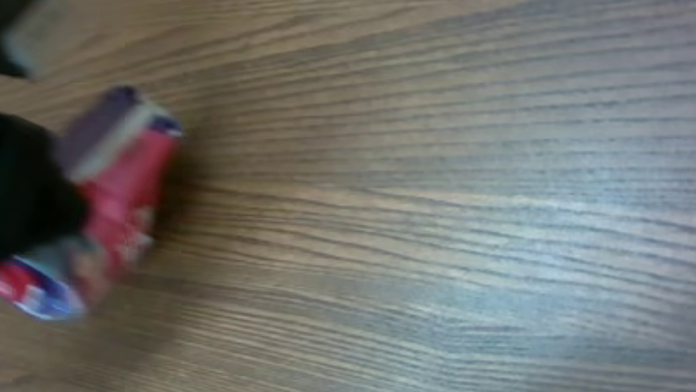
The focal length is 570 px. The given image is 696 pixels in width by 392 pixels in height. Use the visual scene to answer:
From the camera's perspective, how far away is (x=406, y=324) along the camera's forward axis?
33.9 centimetres

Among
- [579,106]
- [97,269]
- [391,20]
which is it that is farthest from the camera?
[391,20]

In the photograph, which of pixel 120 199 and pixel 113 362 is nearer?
pixel 120 199

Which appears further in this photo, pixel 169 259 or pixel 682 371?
pixel 169 259

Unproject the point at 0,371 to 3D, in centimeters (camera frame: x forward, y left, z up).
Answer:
(43.0, 28.3, -14.3)

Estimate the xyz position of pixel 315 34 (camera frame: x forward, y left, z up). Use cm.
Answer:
(39.9, 2.4, 11.1)

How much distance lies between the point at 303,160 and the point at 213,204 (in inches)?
2.87

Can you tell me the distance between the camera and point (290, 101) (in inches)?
15.54

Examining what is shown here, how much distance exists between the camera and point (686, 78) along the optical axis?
322 millimetres

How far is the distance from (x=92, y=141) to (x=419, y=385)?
22.9 cm

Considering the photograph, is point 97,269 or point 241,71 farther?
point 241,71

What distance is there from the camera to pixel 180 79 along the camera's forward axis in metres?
0.430

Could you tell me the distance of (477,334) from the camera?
326mm

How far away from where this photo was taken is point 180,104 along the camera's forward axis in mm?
425

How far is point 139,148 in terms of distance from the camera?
31.0 centimetres

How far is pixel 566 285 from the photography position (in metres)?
0.317

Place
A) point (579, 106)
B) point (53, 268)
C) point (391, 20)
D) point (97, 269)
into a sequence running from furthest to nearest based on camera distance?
point (391, 20) > point (579, 106) > point (97, 269) > point (53, 268)

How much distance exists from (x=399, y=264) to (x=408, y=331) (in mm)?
40

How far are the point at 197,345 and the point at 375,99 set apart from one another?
0.204 meters

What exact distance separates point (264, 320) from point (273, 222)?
6.5 centimetres

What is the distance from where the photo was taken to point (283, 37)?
408mm

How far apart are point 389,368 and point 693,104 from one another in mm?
216

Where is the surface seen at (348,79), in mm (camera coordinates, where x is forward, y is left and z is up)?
(384, 1, 76)
